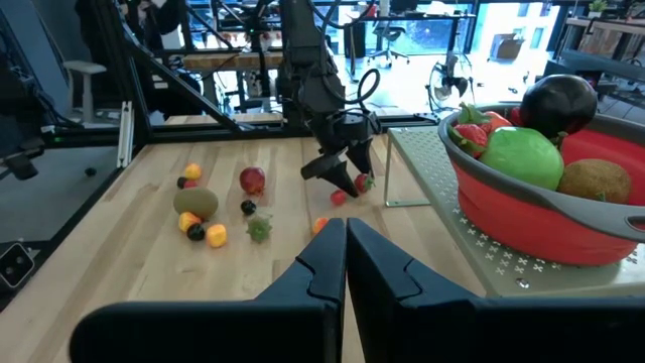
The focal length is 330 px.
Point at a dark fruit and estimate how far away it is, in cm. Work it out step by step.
Location: (556, 101)
Endpoints: (558, 75), (558, 134)
Size in pixels = 134 − 75 = 59 px
True size ≈ 5.2 cm
Depth = focal length × true size / size in pixels = 330 × 5.2 / 59 = 29.1 cm
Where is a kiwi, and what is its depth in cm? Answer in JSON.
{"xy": [595, 182], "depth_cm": 25.4}
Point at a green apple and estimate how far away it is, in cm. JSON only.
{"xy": [521, 155], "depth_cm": 25.5}
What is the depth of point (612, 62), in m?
2.848
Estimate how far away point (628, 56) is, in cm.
291.2
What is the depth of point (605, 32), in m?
2.870
